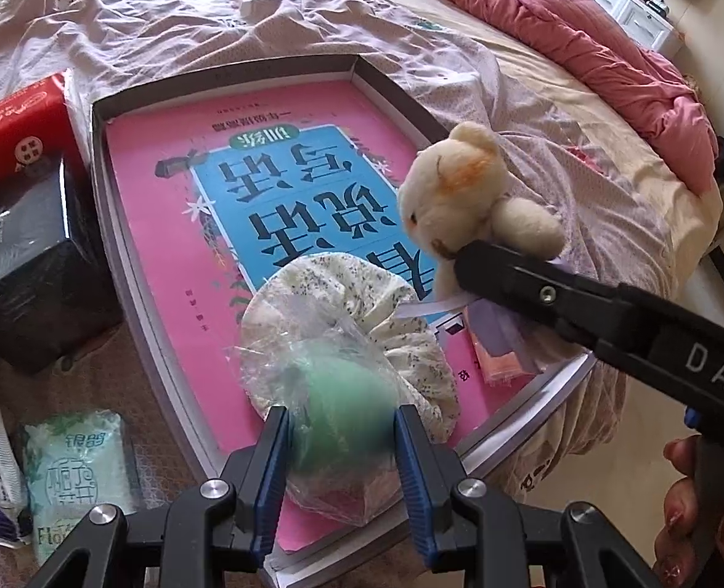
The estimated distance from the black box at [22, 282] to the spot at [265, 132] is 7.4 inches.
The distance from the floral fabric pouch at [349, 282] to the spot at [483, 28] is 27.8 inches.
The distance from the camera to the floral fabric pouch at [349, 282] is 7.0 inches.
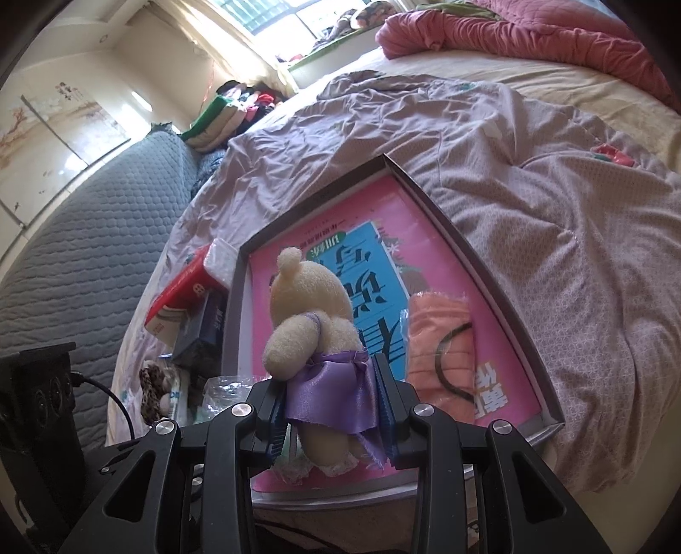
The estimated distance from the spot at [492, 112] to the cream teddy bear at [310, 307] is 13.1 inches.
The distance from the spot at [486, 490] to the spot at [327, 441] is 2.3 inches.
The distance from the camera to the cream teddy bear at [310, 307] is 4.4 inches.
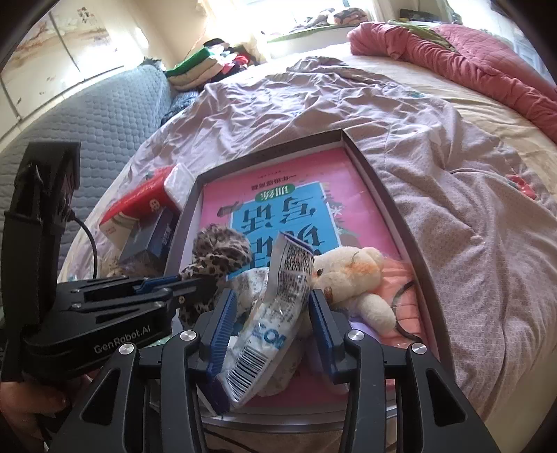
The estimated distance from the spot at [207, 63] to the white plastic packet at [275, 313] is 78.7 inches.
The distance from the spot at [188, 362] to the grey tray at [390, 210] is 7.2 inches.
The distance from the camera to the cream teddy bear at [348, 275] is 5.0 inches.
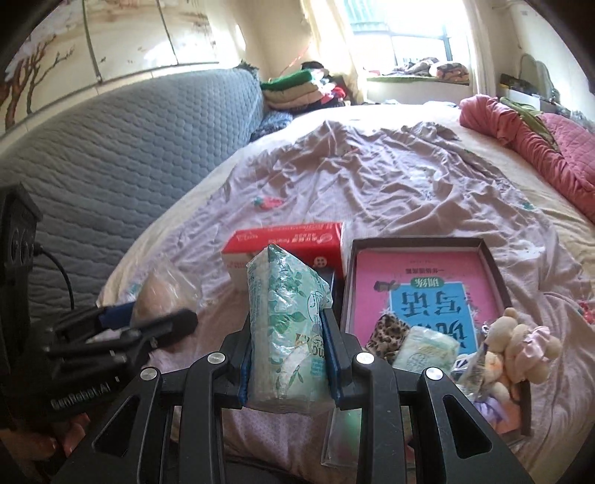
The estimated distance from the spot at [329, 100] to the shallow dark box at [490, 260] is 73.0 inches.
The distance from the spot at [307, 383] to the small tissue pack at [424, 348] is 6.3 inches.
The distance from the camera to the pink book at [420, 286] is 11.1 inches.
